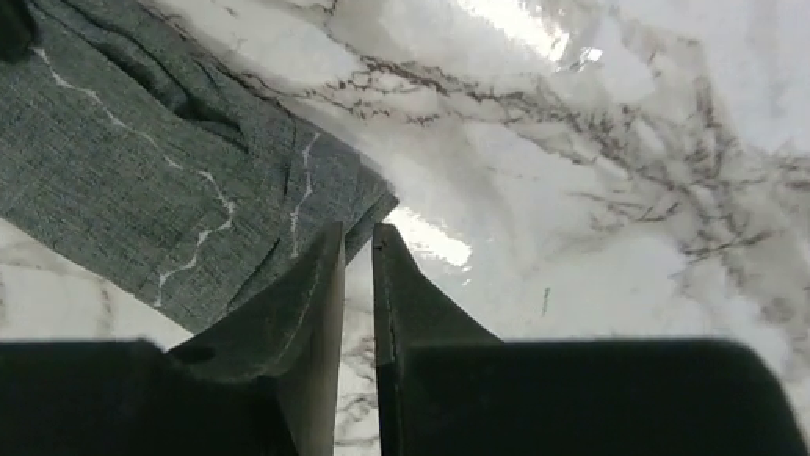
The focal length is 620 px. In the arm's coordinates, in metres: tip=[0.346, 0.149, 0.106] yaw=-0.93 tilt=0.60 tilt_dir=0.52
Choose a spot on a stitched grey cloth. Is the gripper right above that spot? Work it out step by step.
Stitched grey cloth: at (116, 144)
Spot straight below the gripper: (349, 152)
Error right in the picture ≈ -0.079 m
Error up in the picture ≈ 0.008 m
Picture right, in the arm's axes = (cos(yaw), sin(yaw)) = (cos(-0.93), sin(-0.93)) = (0.598, -0.802)
Picture up, in the arm's axes = (-sin(yaw), cos(yaw)) = (0.802, 0.598)
Move = error right · picture right + error up · picture up = -0.079 · (0.598, -0.802) + 0.008 · (0.802, 0.598) = (-0.041, 0.068) m
Target = tip + move = (0.346, 0.149) + (-0.041, 0.068) = (0.305, 0.217) m
Length of the move = √((-0.041)² + 0.068²) = 0.079 m
Lined up (within 0.02 m)? 0.079 ≥ 0.02, so no
